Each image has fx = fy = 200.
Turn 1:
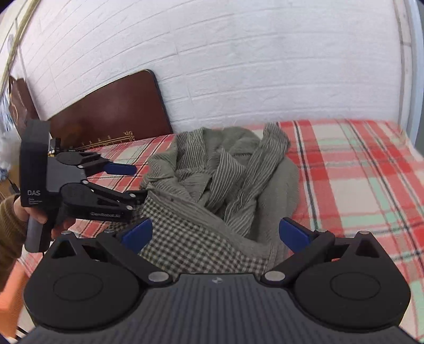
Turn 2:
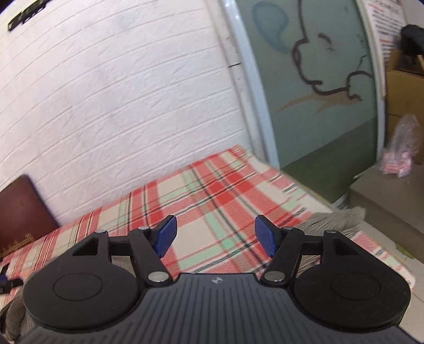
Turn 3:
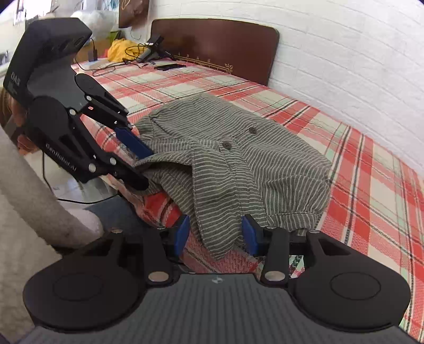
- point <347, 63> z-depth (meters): 0.485
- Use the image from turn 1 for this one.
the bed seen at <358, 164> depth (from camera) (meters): 0.321
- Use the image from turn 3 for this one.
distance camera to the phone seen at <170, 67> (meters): 0.774
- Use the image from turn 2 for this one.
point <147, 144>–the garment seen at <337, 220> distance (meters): 0.543
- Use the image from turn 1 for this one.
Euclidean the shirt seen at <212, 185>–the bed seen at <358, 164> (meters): 0.292
